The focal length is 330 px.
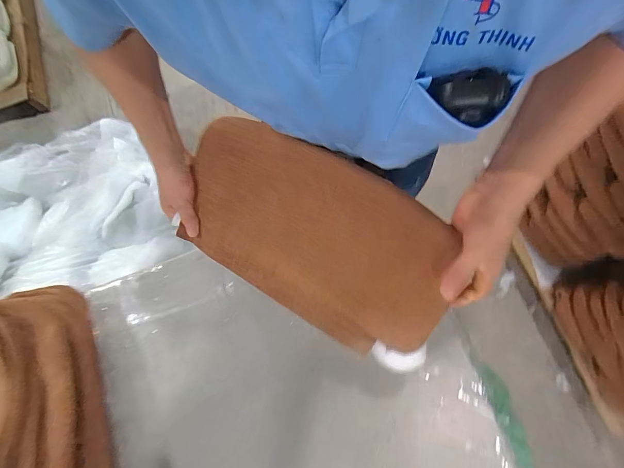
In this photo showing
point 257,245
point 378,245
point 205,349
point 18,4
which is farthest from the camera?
point 18,4

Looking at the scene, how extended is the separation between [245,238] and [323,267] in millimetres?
140

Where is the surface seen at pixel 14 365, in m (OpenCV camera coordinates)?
(-0.439, 0.194, 0.481)

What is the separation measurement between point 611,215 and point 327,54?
1033 millimetres

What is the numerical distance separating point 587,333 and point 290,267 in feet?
3.74

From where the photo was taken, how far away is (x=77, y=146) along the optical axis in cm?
124.2

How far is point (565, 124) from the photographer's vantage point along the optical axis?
32.6cm

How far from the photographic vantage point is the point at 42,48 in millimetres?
1570

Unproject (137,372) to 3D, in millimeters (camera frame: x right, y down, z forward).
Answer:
(-303, 242, 569)

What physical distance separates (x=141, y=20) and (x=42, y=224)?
1160 millimetres

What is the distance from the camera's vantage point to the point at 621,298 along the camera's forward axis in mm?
950

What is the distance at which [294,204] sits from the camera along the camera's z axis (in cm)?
46.9

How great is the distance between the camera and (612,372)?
1036mm

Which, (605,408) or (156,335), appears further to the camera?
(605,408)

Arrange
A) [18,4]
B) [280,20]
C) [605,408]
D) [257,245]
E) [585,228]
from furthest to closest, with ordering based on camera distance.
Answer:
[18,4] > [605,408] > [585,228] > [257,245] > [280,20]

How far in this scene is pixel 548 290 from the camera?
3.880 feet

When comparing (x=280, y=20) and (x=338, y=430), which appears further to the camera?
(x=338, y=430)

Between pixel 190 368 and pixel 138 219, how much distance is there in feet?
2.02

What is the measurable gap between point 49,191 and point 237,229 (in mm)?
1050

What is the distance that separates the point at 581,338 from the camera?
1.10m

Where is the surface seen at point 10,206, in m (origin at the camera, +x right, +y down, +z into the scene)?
(-1.141, -0.102, 1.233)

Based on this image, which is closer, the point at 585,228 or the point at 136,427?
the point at 136,427

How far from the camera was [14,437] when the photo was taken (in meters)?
0.46
